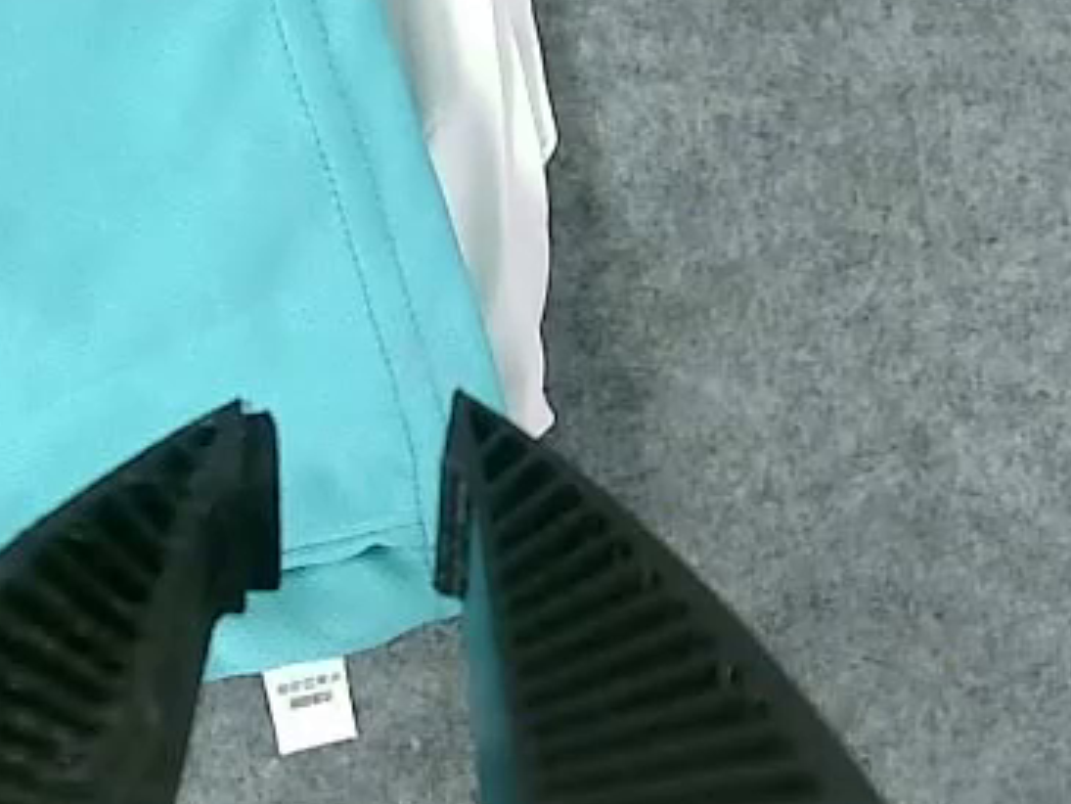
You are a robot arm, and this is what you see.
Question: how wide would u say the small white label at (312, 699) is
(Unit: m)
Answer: 0.013 meters.

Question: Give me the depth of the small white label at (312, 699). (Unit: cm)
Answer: 22.1 centimeters.

